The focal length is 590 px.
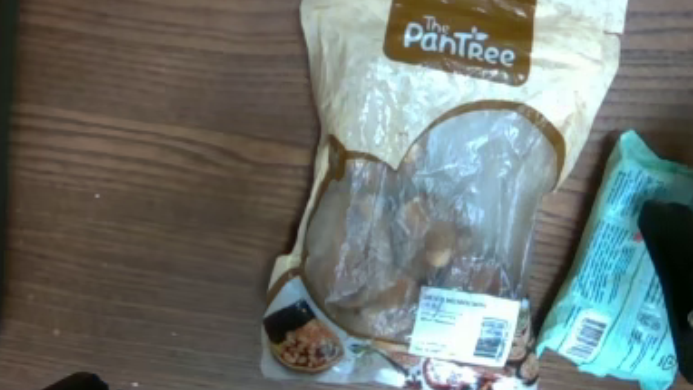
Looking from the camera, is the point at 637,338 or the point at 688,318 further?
the point at 637,338

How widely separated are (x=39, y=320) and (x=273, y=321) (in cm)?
13.5

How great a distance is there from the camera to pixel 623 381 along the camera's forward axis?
319 millimetres

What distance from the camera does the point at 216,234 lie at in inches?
12.75

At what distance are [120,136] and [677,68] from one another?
298 millimetres

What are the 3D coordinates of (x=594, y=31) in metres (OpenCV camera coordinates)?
(0.123, -0.081, 0.284)

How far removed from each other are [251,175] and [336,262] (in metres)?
0.07

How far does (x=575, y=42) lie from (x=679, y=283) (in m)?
0.12

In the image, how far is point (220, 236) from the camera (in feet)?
1.06

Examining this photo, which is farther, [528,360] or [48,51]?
[48,51]

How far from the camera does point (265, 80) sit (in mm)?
313

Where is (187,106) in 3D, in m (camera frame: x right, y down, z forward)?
(-0.082, -0.046, 0.317)

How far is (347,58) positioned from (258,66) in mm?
57

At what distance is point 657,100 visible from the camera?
0.990 feet

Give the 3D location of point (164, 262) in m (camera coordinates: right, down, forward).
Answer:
(-0.097, 0.036, 0.327)

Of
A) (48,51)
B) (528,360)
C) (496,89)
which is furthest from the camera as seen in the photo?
(48,51)

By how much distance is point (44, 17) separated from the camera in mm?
317

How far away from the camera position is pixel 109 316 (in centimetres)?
33.3

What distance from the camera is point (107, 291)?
1.086 feet

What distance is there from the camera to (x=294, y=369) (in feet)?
0.99

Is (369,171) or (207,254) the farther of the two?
(207,254)

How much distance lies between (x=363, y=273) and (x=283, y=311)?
0.154 ft

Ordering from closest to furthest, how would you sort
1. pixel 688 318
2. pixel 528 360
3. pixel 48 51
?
pixel 688 318 < pixel 528 360 < pixel 48 51
